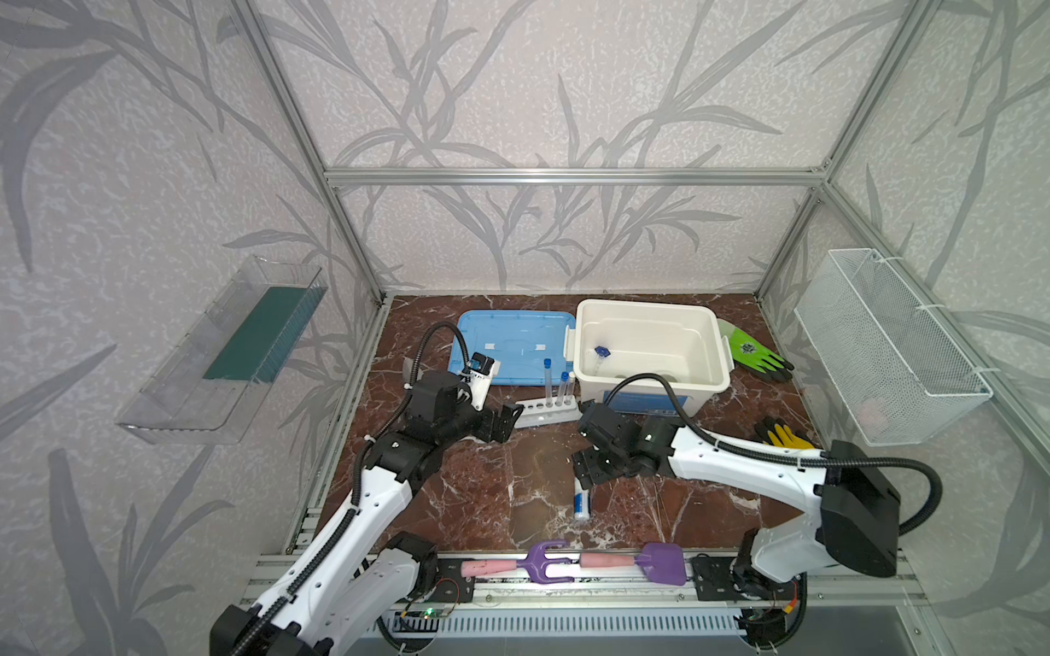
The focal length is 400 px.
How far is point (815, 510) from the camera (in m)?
0.455
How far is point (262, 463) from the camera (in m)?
0.803
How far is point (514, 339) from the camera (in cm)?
112.5
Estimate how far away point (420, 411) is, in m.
0.584
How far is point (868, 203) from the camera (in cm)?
87.6
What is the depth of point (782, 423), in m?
0.945
